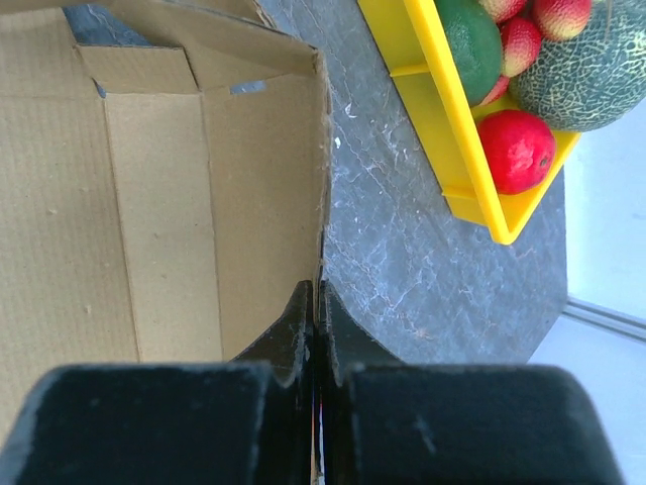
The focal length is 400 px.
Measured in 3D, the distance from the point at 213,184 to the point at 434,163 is 20.8 centimeters.
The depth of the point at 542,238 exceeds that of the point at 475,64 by 28.5 centimeters.
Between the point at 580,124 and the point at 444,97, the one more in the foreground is the point at 444,97.
